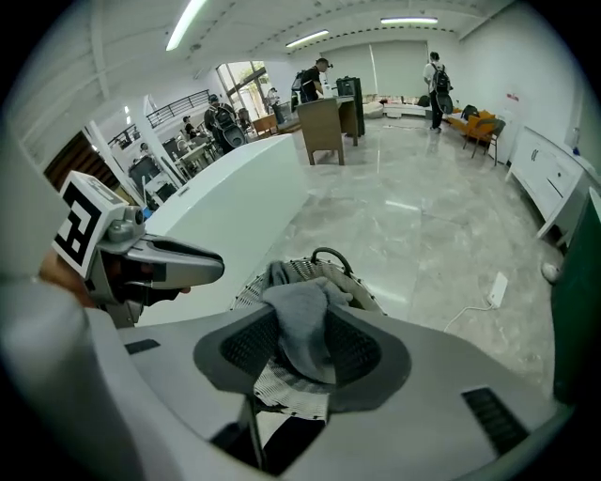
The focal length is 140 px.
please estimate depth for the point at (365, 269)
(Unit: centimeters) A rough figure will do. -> Approx. 73 cm.
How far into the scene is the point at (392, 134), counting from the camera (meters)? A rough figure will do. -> Approx. 2.01 m.
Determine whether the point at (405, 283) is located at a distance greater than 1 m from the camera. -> No.
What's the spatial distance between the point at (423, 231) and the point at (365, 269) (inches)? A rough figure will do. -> Approx. 19 in.
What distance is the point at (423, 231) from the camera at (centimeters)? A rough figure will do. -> Approx. 76 cm.
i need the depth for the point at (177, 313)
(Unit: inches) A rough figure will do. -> Approx. 21 in.
